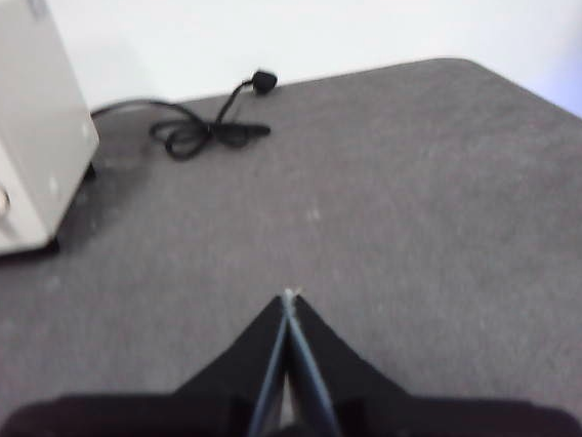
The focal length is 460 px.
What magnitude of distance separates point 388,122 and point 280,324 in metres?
0.510

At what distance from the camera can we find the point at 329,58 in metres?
0.741

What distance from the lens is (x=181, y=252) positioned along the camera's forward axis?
0.396m

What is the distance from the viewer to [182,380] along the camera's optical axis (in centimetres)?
28.7

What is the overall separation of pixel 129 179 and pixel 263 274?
0.243 meters

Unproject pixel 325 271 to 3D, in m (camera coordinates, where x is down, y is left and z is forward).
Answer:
(0.041, -0.027, 0.359)

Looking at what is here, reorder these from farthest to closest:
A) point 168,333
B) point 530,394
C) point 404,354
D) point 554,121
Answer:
point 554,121 > point 168,333 > point 404,354 > point 530,394

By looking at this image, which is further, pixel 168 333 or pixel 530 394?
pixel 168 333

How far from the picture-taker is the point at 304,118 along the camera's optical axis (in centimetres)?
62.1

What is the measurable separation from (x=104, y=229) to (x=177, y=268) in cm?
10.7

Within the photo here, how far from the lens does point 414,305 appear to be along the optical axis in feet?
1.054

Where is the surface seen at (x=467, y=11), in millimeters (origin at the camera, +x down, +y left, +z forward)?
(-325, -278, 730)

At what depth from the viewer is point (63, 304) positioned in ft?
1.167

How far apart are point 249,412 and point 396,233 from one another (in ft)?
1.098

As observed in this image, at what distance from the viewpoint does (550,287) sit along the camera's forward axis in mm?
324

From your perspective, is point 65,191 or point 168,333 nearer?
point 168,333

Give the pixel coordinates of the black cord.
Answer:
(205, 125)

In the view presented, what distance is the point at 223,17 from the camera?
0.685 metres
